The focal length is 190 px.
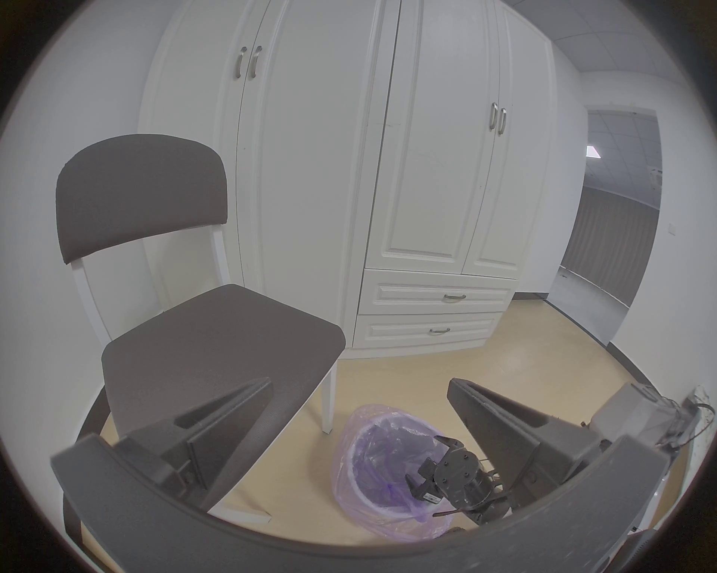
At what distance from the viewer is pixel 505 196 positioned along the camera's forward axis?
22.94 inches

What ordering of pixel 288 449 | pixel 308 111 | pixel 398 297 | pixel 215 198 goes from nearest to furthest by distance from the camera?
pixel 215 198 < pixel 308 111 < pixel 288 449 < pixel 398 297

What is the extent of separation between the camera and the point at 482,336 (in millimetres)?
934

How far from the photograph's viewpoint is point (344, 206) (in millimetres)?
533

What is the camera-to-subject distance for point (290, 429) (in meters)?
0.522

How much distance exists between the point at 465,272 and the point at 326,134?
2.229 ft

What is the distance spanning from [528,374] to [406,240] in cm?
103.2

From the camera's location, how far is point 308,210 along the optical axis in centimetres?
52.0

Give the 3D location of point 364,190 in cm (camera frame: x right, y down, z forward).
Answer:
(1.8, -28.0, 51.9)

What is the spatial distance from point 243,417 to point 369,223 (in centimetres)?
56.7

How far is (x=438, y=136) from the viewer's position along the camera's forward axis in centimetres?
46.5

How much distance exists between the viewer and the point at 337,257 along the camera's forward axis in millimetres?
602

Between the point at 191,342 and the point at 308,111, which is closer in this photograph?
the point at 191,342

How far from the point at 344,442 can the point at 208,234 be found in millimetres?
665

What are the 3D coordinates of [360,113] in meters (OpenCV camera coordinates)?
(0.006, -0.469, 0.411)

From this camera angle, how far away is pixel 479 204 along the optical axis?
23.18 inches

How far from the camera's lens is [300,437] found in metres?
0.506

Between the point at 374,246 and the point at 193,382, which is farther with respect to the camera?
the point at 374,246

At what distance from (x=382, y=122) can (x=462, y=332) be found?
933 millimetres

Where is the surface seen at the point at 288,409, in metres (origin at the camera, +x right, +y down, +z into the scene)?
(-0.088, 0.154, 0.211)

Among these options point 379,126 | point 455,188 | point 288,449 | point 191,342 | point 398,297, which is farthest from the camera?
point 398,297

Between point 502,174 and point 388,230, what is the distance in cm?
49.6
